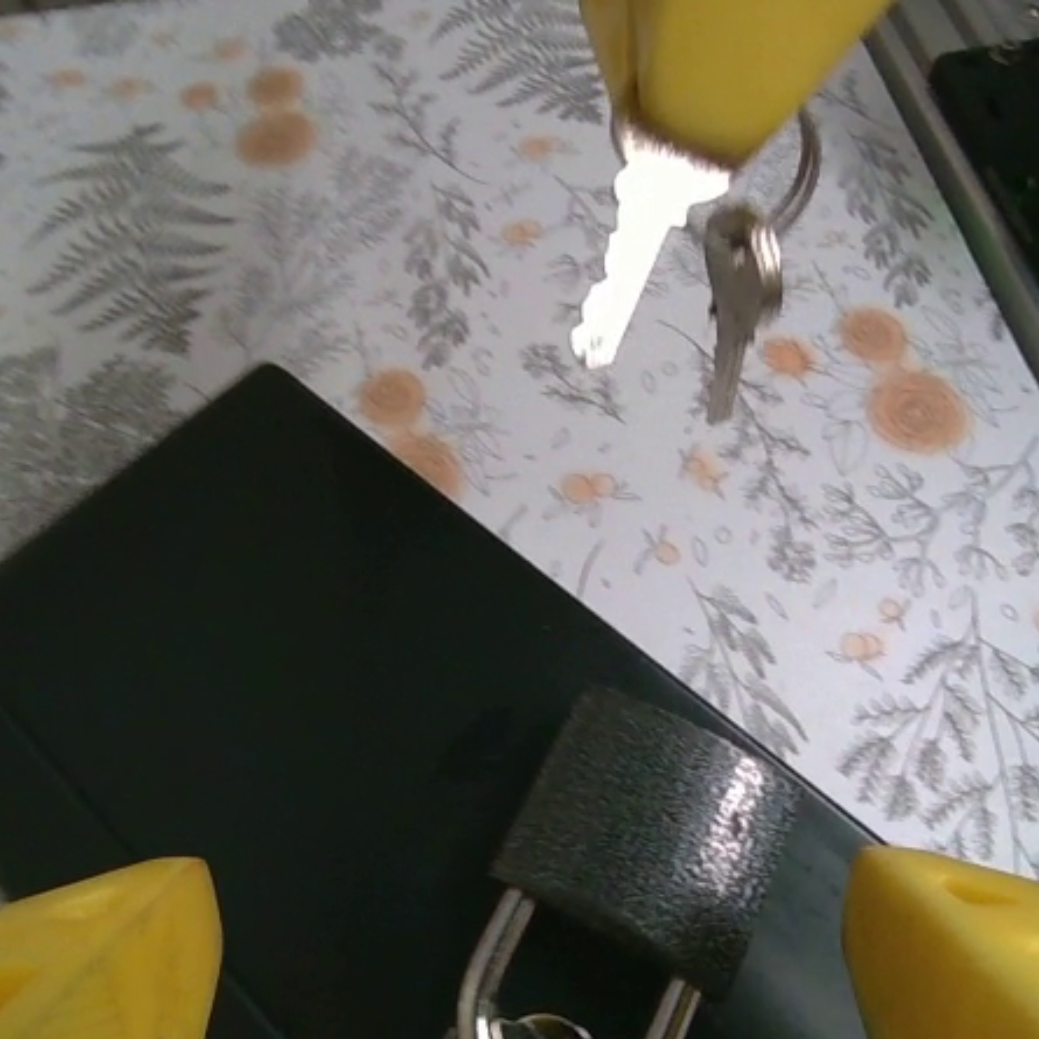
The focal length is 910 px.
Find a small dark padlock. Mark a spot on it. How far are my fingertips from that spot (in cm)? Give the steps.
Where the fingertips would meet: pixel (529, 894), depth ≈ 9.4 cm
Small dark padlock: pixel (652, 827), depth ≈ 10.7 cm
Forward = object depth - fingertip depth = 10.7 - 9.4 = 1.3 cm
Right of the fingertips ≈ 1.5 cm
Down from the fingertips ≈ -0.3 cm
Total distance = √(forward² + right² + down²) = √(1.3² + 1.5² + (-0.3)²) = 2.0 cm
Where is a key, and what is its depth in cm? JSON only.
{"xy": [661, 180], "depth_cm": 10.4}
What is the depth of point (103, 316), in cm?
40.3
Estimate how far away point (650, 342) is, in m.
0.382
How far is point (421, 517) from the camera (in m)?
0.154
